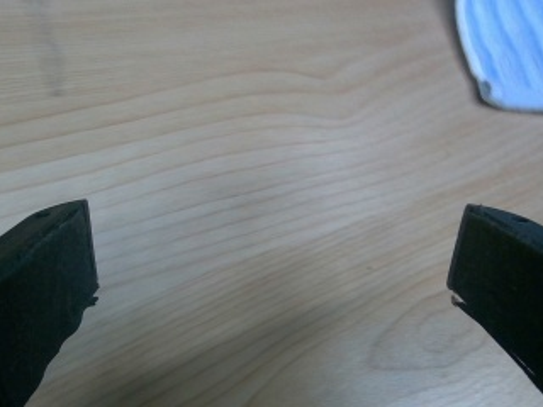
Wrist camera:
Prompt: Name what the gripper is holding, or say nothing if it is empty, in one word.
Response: Nothing

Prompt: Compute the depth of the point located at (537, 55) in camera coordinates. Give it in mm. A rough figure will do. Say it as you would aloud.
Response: Two hundred twenty-two millimetres

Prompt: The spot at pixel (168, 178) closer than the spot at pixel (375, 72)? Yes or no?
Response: Yes

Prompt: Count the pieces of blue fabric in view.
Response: There is one piece of blue fabric in view.

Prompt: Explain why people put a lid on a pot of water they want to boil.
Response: A lid traps heat and steam, so the water comes to a boil faster.

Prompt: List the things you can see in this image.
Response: light blue cloth, wooden surface, two black gripper fingers

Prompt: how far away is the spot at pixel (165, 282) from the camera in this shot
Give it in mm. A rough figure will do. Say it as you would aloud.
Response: One hundred twenty-seven millimetres

